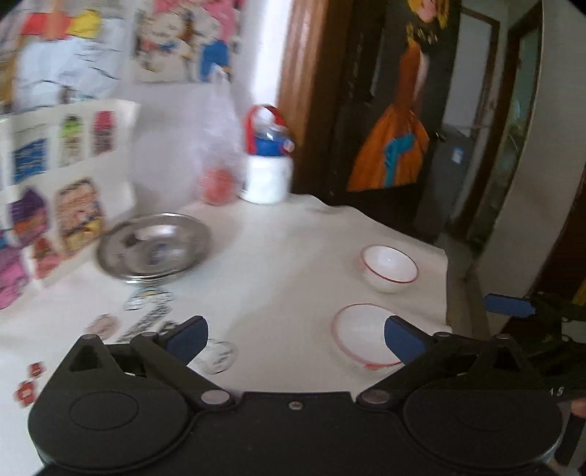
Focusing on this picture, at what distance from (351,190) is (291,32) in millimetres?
604

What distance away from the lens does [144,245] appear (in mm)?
362

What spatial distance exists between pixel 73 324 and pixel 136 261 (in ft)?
0.42

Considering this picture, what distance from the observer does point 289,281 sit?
370 millimetres

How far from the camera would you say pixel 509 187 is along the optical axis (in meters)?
1.23

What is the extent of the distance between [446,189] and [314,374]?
6.292 feet

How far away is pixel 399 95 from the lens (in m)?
0.85

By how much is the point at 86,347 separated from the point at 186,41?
0.48 metres

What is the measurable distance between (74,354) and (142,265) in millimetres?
297

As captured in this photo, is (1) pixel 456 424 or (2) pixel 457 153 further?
(2) pixel 457 153

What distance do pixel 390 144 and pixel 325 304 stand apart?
0.87 meters

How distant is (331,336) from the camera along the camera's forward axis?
0.30 meters

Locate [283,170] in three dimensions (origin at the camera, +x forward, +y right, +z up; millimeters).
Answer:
(527, -24, 162)

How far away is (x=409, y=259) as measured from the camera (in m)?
0.40

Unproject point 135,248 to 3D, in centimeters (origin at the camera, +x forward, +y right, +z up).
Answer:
(35.1, -23.3, 0.6)

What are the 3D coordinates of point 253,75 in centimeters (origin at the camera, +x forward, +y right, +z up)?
(53.9, -9.8, 41.4)

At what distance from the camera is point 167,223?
0.40 m

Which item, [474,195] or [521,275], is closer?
[521,275]

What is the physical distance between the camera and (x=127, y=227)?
36.2cm

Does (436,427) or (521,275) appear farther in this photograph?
(521,275)

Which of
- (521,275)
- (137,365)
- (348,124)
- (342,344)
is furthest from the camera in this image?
(521,275)

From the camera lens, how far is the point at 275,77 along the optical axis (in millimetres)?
530

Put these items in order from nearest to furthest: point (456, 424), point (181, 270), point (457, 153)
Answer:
point (456, 424), point (181, 270), point (457, 153)
